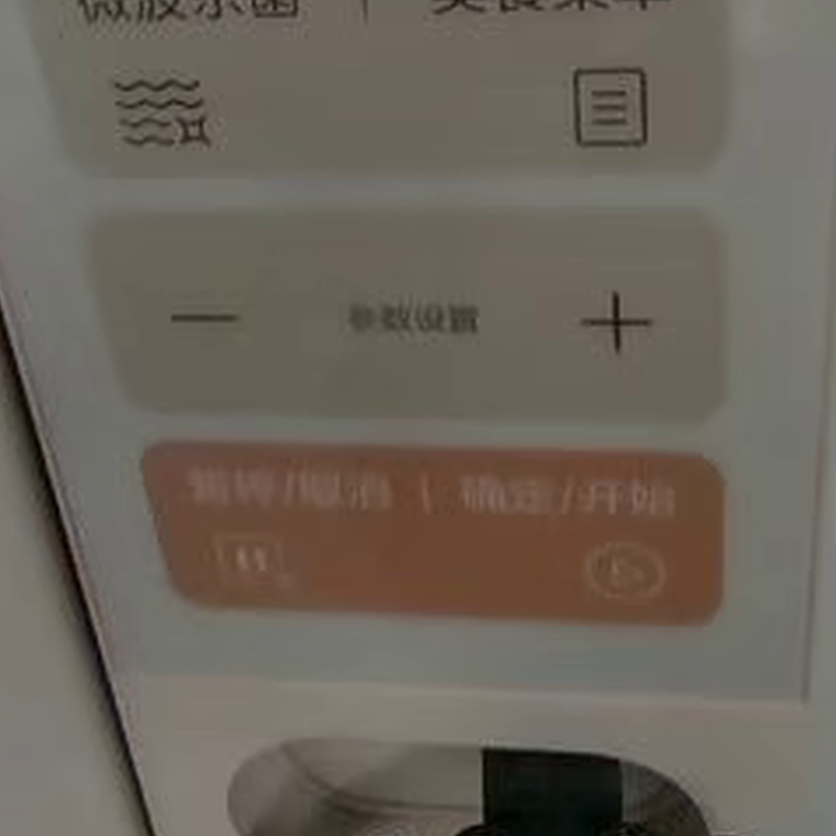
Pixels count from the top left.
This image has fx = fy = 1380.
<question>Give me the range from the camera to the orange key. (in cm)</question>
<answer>13.9 cm</answer>
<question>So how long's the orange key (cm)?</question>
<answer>5.8 cm</answer>
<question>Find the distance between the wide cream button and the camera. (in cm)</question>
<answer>16.6 cm</answer>
